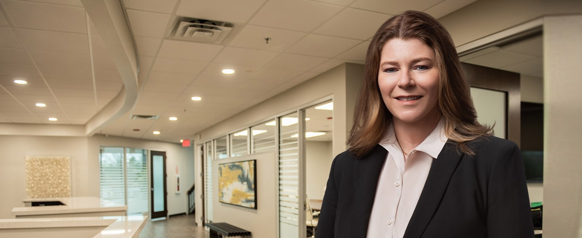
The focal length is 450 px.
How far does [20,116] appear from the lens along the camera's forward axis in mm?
9758

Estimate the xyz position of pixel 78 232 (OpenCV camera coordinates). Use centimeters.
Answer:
(-219, 116, 466)

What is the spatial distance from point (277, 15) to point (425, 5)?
110 cm

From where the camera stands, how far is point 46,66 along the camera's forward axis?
5.12 m

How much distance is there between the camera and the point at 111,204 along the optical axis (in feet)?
22.0

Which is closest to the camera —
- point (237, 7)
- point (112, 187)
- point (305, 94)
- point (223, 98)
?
point (237, 7)

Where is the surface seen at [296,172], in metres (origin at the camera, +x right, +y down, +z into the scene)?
(0.07, 0.76, 6.38)

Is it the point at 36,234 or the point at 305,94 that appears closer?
the point at 36,234

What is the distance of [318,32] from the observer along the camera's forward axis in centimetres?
394

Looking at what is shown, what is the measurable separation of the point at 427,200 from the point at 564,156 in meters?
0.56

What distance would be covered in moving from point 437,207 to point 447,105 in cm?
18

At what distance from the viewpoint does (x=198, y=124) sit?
10.9 meters

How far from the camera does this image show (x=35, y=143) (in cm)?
1186

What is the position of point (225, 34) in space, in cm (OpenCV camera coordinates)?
(-58, -75, 399)

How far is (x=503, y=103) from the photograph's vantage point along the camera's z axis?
2.19 metres

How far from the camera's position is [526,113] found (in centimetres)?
142

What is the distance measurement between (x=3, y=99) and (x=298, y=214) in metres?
5.26

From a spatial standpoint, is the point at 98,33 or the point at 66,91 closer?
the point at 98,33

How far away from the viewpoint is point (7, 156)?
11531 millimetres

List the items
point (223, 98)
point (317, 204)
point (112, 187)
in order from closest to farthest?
1. point (223, 98)
2. point (317, 204)
3. point (112, 187)

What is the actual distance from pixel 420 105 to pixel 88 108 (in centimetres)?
893

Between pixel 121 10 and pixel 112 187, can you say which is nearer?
pixel 121 10

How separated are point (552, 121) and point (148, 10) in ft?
9.66
